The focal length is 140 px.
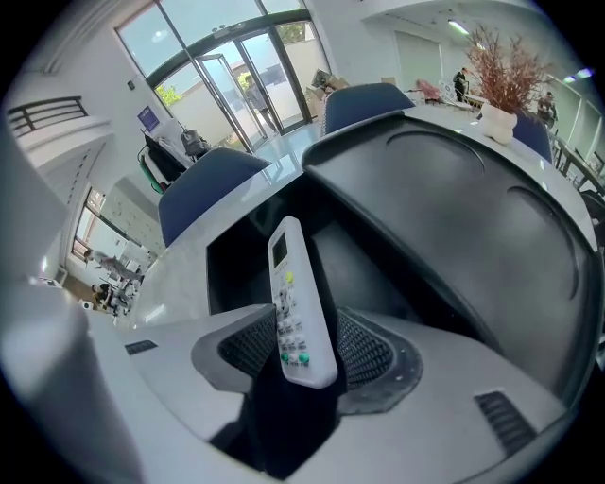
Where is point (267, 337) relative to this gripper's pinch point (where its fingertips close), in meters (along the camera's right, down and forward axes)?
(-0.021, 0.021, -0.015)

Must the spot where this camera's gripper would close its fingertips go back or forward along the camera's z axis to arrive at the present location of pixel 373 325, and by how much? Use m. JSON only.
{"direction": "back", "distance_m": 0.035}

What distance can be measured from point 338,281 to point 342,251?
0.026 m

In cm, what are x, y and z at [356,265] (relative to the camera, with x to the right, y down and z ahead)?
(4.3, 2.2, 11.3)

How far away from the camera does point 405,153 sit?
79mm

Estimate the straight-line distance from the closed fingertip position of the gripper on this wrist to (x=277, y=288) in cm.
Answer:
2.1

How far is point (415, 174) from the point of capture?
0.067 meters

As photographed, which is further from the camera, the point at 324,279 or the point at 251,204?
the point at 251,204

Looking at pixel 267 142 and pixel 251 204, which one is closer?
pixel 251 204

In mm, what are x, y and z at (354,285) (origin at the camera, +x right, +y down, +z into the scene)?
(39, 37, 106)

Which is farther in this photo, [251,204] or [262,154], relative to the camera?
[262,154]

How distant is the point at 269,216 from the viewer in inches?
5.42

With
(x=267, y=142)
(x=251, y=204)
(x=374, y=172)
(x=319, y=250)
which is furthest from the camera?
(x=267, y=142)

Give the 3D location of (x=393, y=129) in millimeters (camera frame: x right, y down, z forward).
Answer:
(83, -100, 101)

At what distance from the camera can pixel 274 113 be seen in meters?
2.478

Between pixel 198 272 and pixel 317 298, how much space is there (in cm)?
20.2

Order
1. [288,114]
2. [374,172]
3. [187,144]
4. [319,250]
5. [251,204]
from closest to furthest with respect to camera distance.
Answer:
[374,172]
[319,250]
[251,204]
[187,144]
[288,114]

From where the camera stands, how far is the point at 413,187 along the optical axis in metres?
0.063

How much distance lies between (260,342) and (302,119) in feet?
12.817

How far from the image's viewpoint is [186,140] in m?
1.723

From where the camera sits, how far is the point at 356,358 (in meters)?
0.074

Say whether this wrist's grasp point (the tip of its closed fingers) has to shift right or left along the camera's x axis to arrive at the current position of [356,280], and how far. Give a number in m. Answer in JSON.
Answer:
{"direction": "right", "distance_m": 0.049}

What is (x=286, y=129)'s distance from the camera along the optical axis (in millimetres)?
2824

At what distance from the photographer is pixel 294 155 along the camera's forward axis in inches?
11.77

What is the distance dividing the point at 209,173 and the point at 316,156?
14.78 inches

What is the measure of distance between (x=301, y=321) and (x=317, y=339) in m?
0.017

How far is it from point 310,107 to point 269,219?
12.385 feet
